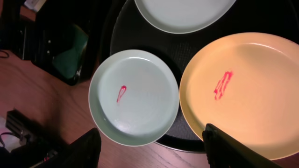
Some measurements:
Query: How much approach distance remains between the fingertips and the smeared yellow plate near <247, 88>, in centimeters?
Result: I'd say 13.7 cm.
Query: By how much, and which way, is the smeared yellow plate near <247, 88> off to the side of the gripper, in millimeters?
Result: Should be 152 mm right.
